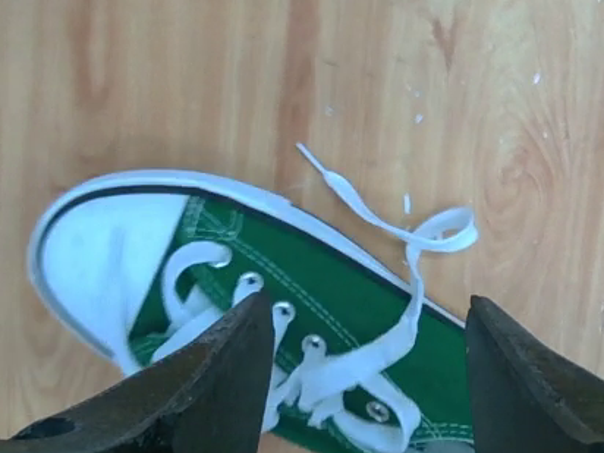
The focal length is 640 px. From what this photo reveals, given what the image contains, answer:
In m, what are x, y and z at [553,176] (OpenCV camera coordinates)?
(0.112, -0.022, 0.272)

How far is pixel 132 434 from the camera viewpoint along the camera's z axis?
7.3 centimetres

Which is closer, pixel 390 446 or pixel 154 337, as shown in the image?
pixel 390 446

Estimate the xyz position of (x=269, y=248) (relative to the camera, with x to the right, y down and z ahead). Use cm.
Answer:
(-1.2, 0.9, 25.6)

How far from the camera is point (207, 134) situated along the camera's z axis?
0.964 ft

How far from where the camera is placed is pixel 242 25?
0.288 meters

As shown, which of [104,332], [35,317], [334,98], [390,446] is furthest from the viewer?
[35,317]

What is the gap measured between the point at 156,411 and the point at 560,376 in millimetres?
59

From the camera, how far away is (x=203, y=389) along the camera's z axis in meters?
0.092

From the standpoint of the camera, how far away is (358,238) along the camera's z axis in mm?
287

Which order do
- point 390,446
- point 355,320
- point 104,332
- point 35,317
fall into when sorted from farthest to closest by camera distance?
1. point 35,317
2. point 104,332
3. point 355,320
4. point 390,446

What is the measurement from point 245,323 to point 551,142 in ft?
0.654

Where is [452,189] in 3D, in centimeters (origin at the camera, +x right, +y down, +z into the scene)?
(6.8, -1.6, 27.9)

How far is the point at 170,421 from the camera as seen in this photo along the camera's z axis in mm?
79

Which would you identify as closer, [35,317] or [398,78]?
[398,78]

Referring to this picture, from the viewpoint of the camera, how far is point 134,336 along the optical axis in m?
0.260

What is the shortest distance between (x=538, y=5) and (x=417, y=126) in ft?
0.246

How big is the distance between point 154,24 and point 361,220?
12.8cm

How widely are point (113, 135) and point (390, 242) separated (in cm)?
13.5

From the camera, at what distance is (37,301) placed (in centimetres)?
31.1

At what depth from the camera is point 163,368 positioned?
0.335ft

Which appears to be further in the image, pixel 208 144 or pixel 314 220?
pixel 208 144

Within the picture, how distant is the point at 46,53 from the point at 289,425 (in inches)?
7.89
